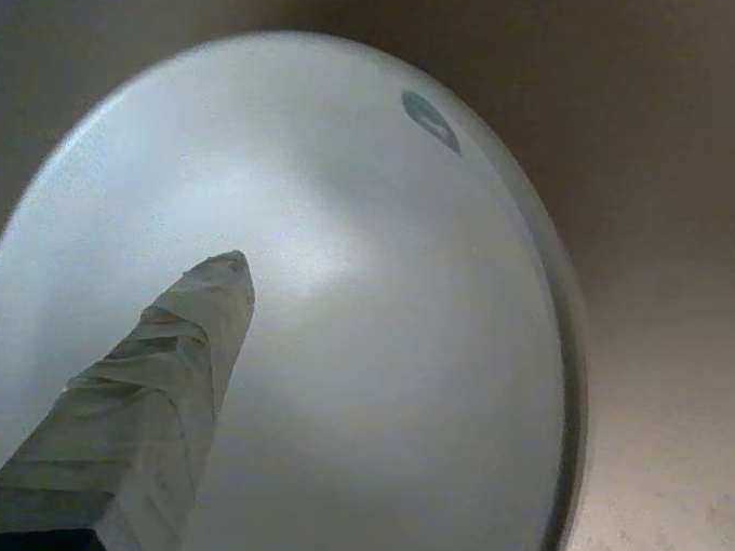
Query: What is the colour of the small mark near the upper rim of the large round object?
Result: Grey-green
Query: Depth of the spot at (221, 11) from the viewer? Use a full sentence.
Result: In camera coordinates, the spot at (221, 11) has a depth of 209 mm.
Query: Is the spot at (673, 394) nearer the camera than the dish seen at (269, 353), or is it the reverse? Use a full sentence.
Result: When the spot at (673, 394) and the dish seen at (269, 353) are compared by distance to the camera, the closer is the spot at (673, 394).
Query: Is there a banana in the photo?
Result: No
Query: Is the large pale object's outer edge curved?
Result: Yes, it is curved.
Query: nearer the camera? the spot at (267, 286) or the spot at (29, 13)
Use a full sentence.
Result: Between the spot at (29, 13) and the spot at (267, 286), the nearer to the camera turns out to be the spot at (267, 286).
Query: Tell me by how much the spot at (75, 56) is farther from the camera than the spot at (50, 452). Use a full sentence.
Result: In this image, the spot at (75, 56) is behind the spot at (50, 452) by roughly 149 mm.
